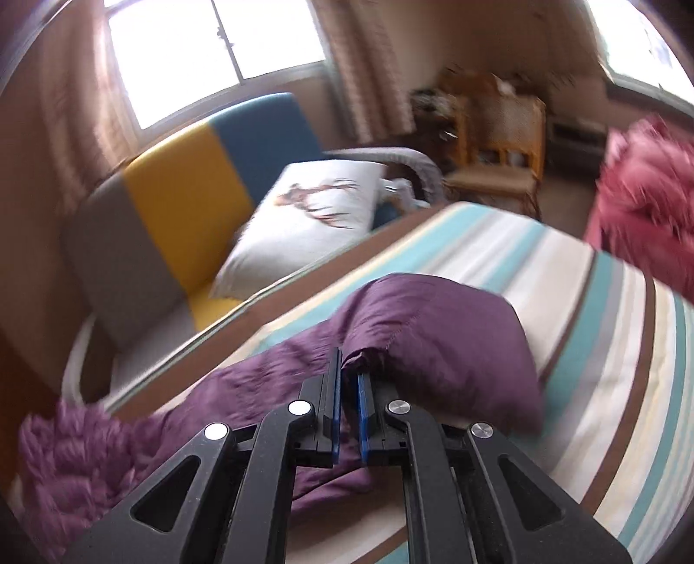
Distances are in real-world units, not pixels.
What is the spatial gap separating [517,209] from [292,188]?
0.78 m

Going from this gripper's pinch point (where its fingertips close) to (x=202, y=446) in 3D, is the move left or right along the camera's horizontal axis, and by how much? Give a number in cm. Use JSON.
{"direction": "left", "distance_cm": 3.9}

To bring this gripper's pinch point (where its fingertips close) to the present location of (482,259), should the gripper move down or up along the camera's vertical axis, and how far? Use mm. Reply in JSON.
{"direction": "up", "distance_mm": 72}

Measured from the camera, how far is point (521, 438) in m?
0.12

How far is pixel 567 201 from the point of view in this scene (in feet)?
3.72

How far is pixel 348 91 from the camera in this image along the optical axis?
41.36 inches

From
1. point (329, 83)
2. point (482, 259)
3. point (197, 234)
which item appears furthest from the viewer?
point (329, 83)

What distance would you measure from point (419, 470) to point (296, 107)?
1.20m

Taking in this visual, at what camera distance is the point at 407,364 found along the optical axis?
4.10 inches

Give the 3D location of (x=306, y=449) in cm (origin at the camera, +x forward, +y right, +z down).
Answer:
(6.3, -1.1, 4.2)

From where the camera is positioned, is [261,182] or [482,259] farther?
[261,182]

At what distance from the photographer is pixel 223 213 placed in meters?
0.86

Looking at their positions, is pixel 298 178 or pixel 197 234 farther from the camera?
pixel 197 234

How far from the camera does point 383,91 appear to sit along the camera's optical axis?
107.8 centimetres

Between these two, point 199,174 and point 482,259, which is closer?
point 482,259

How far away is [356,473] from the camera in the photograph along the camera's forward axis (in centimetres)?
12.8

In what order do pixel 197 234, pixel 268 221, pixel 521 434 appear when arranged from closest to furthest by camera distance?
pixel 521 434 → pixel 268 221 → pixel 197 234

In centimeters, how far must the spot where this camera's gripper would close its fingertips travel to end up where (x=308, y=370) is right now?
7.2

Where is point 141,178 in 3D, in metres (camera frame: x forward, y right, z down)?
(0.674, -0.713, -0.394)

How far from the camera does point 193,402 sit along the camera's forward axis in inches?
7.28

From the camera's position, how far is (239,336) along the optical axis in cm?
27.7

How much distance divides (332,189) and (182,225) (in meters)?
0.56

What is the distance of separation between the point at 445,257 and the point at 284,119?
95.7 centimetres

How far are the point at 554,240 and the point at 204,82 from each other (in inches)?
58.26

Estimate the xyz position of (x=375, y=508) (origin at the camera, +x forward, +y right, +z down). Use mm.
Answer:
(119, 17, 127)

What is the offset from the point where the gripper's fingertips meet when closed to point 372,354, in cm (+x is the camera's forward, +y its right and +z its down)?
(-2.7, 0.9, -1.2)

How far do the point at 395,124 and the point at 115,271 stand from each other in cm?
143.1
